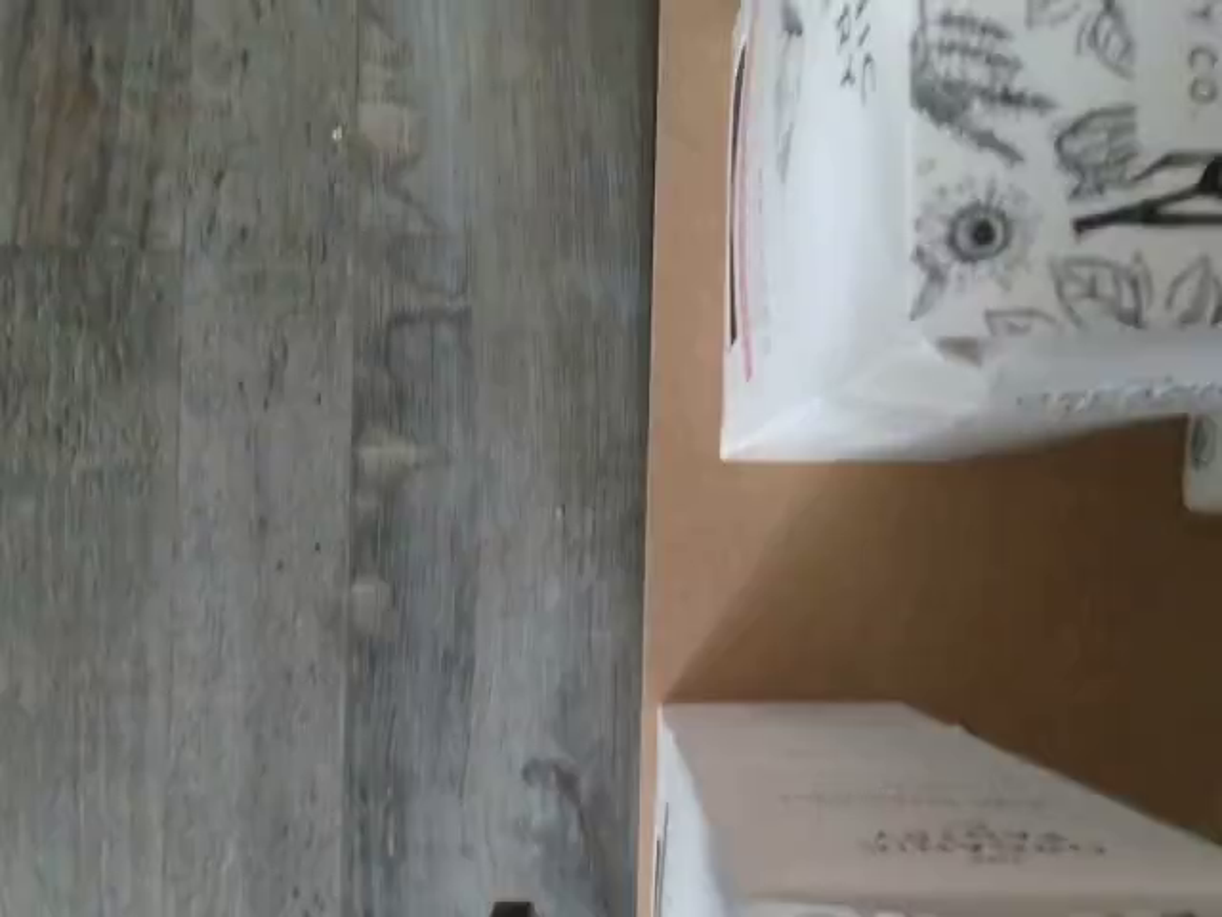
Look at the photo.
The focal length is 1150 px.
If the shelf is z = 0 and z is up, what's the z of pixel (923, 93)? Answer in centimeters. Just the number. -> 18.1
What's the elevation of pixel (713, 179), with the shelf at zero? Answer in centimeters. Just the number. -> 0.0
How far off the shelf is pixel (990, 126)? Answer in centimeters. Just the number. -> 18.2
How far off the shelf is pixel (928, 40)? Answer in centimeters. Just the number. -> 18.1
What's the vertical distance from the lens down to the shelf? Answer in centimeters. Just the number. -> 30.9
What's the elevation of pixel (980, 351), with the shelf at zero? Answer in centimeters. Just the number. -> 18.0
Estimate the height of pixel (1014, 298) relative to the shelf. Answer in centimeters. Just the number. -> 18.3
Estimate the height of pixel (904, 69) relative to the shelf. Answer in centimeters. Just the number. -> 17.9
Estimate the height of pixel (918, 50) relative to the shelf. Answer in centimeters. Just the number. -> 18.1
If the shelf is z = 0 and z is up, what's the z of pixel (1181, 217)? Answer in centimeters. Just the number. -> 18.5
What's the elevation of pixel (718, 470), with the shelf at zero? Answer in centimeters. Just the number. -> 0.0
